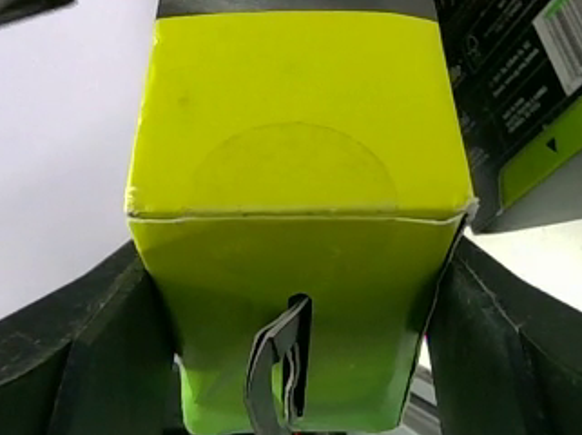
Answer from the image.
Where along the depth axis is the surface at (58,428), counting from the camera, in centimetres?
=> around 8.1 cm
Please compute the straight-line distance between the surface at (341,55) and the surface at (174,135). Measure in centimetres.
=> around 3.1 cm
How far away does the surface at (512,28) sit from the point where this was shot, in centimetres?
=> around 17.8 cm
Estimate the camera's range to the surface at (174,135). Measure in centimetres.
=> around 10.9 cm
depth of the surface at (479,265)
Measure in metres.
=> around 0.112 m
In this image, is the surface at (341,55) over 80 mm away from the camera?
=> yes
